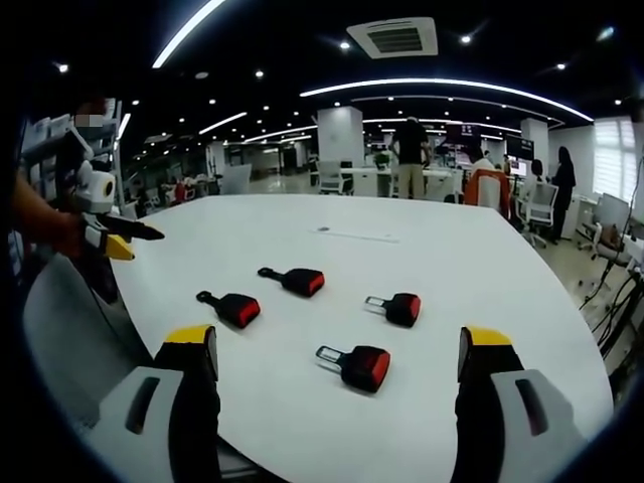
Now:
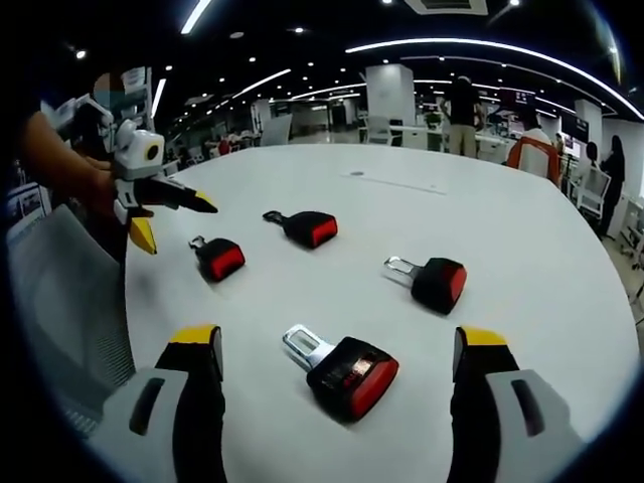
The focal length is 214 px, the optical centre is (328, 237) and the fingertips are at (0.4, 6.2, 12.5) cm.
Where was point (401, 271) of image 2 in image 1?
[377, 304]
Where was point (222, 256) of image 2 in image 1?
[245, 308]
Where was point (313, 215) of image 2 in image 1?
[305, 272]
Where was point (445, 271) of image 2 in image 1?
[406, 301]
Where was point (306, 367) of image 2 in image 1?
[334, 370]
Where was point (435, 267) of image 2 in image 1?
[399, 299]
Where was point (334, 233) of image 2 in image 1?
[322, 284]
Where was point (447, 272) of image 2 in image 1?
[407, 301]
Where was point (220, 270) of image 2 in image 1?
[245, 319]
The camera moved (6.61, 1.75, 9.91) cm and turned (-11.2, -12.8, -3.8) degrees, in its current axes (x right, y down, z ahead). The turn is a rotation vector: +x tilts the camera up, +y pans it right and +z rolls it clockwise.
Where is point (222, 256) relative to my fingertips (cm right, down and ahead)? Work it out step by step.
Same point in image 1: (245, 308)
Lens distortion: small
Corrected for the turn = (245, 308) rotated by (11.2, 12.8, 3.8) degrees = (296, 258)
Shift in x = 296 - 222 = 74 px
Pixels from centre = 296 - 328 = -32 px
Depth = (focal length * move right - pixels from centre * move ahead) / shift = (214 * 6.61 - (-32) * 9.91) / 74 = (1414.54 - (-317.12)) / 74 = 1731.66 / 74 = 23.4 cm
Right of the camera: about -12.7 cm
Down from the camera: about 2.3 cm
From the fingertips = (right, down, depth) - fingertips = (-12.7, 2.3, 23.4) - (0.4, 6.2, 12.5) = (-13.1, -3.9, 10.9) cm
Between the fingers? no
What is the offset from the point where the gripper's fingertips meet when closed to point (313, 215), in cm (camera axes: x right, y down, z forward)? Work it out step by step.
Same point in image 1: (305, 272)
Lens distortion: small
Corrected for the turn = (305, 272) rotated by (11.2, 12.8, 3.8) degrees = (352, 230)
Shift in x = 352 - 313 = 39 px
Pixels from centre = 352 - 328 = 24 px
Depth = (focal length * move right - pixels from centre * move ahead) / shift = (214 * 6.61 - 24 * 9.91) / 39 = (1414.54 - 237.84) / 39 = 1176.7 / 39 = 30.2 cm
Right of the camera = (x - centre x) * depth / focal length = (313 - 328) * 30.2 / 214 = -2.1 cm
Down from the camera = (y - centre y) * depth / focal length = (215 - 237) * 30.2 / 214 = -3.1 cm
From the fingertips = (right, down, depth) - fingertips = (-2.1, -3.1, 30.2) - (0.4, 6.2, 12.5) = (-2.5, -9.3, 17.7) cm
Between the fingers? no
